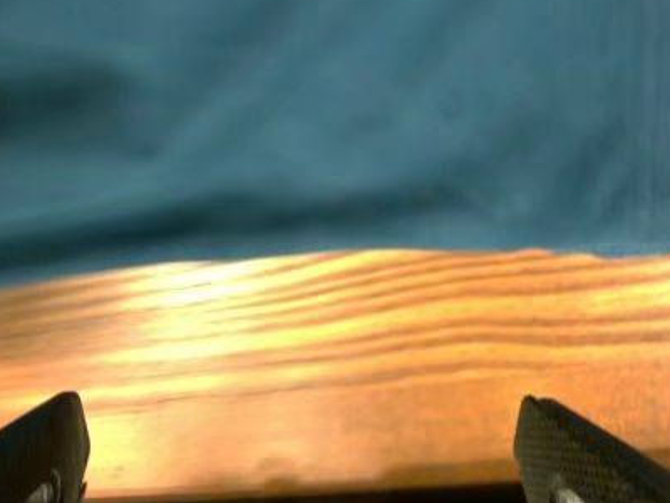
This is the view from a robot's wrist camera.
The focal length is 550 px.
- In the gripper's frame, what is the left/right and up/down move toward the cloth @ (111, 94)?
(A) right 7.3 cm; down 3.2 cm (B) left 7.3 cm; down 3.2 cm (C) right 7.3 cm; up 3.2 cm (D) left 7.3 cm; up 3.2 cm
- D
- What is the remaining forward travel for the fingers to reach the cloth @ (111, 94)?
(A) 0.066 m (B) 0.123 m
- B
